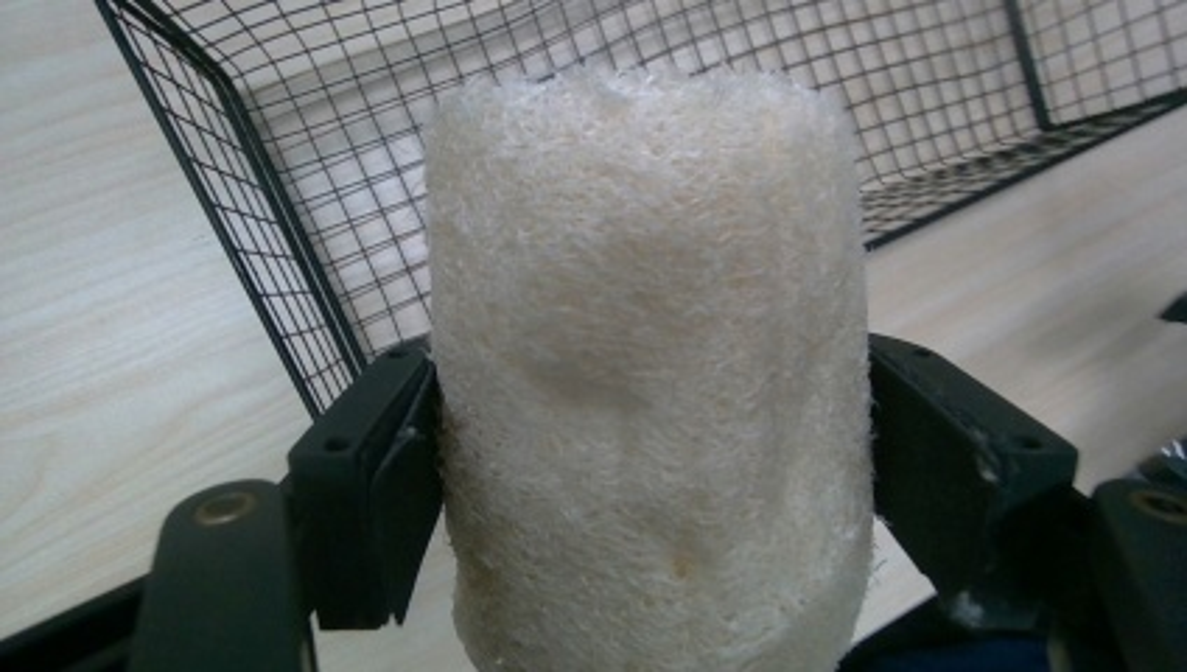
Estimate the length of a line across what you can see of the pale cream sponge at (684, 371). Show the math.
Real size: about 5.7 cm
Edge pixels: (441, 379), (867, 365)
Apparent size = sqrt((867 - 441)^2 + (379 - 365)^2) = 426 px
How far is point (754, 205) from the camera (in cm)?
6.7
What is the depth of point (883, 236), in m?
0.21
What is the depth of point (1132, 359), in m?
0.34
